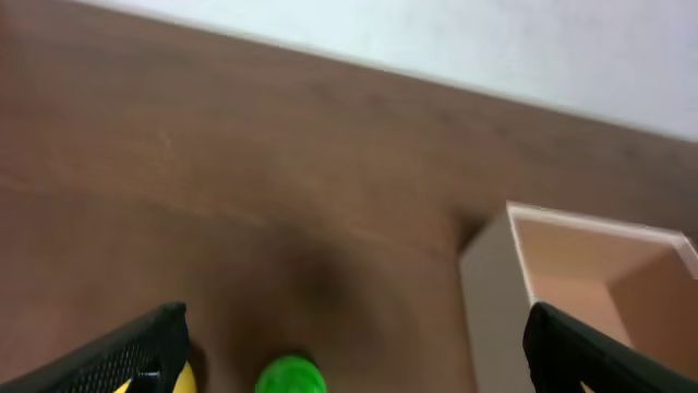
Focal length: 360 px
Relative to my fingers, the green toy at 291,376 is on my left.
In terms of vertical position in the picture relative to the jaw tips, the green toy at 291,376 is further down.
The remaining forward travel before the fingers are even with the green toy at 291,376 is 0.104 metres.
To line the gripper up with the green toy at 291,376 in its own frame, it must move 0.159 metres down.
